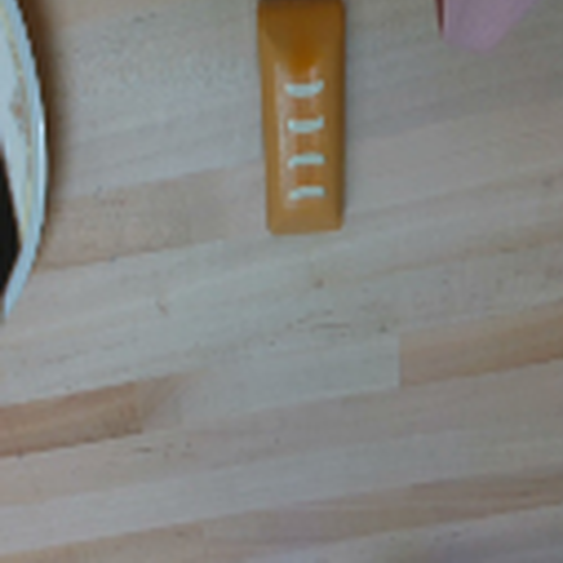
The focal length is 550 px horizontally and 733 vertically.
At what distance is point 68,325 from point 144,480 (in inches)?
4.37

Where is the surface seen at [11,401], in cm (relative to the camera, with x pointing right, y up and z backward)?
(-19.1, -6.3, -39.2)

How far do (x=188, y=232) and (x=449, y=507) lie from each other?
260 mm

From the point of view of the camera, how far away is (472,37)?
9.10 inches

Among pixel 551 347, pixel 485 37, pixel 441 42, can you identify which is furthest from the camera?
pixel 551 347

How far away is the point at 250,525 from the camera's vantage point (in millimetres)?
438

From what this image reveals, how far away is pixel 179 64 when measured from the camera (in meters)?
0.308

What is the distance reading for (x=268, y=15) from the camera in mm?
286

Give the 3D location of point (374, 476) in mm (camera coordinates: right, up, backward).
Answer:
(71, -112, -420)

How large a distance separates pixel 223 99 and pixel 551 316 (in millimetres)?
240

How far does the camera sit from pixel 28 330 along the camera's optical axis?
1.217 ft

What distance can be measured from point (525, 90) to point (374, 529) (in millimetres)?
270

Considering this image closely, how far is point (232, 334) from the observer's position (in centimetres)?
37.3

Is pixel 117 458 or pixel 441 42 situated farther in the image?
pixel 117 458

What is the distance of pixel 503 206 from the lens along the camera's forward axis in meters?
0.339

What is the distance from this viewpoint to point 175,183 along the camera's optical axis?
13.16 inches

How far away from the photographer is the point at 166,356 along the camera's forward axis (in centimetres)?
37.9

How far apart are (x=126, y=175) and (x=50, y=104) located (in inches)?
1.96

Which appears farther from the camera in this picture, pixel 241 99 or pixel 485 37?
pixel 241 99

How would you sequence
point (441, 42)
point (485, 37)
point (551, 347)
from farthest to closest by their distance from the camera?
1. point (551, 347)
2. point (441, 42)
3. point (485, 37)

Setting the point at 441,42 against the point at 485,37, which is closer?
the point at 485,37

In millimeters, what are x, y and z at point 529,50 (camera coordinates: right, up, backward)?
(138, 96, -306)
